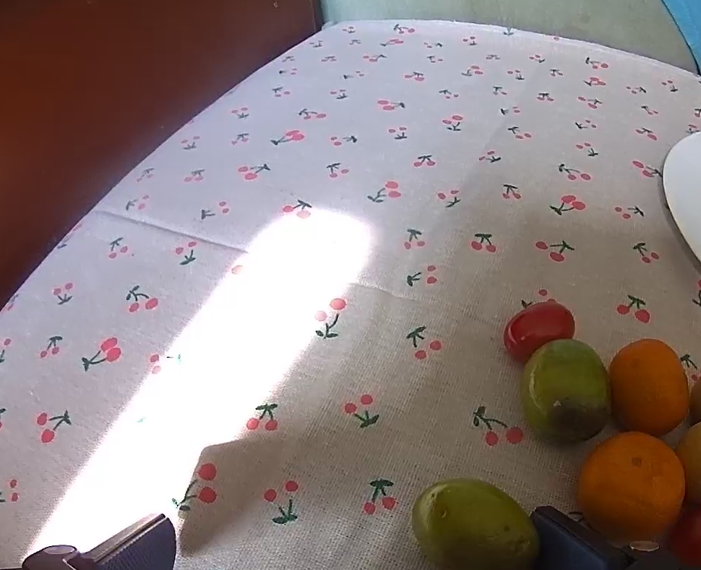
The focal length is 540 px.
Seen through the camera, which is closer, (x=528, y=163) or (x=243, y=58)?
(x=528, y=163)

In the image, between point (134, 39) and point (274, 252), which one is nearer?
point (274, 252)

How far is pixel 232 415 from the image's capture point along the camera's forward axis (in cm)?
17.9

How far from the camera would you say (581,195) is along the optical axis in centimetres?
24.9

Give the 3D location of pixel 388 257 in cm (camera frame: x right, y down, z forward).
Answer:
(1.6, -1.1, 22.4)

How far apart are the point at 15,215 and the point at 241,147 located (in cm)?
12.9

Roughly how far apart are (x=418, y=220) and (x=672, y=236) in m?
0.121

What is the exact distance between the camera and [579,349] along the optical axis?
15.7 centimetres

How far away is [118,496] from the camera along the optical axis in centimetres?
16.1

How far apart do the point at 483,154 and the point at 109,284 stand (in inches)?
7.66

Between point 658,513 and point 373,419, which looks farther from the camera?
point 373,419

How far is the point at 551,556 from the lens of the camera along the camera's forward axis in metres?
0.115

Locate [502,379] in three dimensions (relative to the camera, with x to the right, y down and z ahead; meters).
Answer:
(0.053, 0.032, 0.180)

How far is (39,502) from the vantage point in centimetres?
16.0

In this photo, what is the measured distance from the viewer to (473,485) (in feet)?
0.445

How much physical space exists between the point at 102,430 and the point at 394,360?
0.110 metres

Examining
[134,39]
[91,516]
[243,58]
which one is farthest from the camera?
[243,58]

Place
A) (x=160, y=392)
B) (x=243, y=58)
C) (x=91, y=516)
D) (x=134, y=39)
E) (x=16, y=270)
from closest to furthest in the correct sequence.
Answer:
1. (x=91, y=516)
2. (x=160, y=392)
3. (x=16, y=270)
4. (x=134, y=39)
5. (x=243, y=58)

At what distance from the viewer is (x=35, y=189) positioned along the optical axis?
0.822ft

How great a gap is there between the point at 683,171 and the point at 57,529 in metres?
0.323

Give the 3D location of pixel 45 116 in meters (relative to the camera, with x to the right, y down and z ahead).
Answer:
(-0.158, -0.096, 0.244)

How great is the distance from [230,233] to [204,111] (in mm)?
136

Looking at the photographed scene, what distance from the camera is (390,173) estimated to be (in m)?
0.266
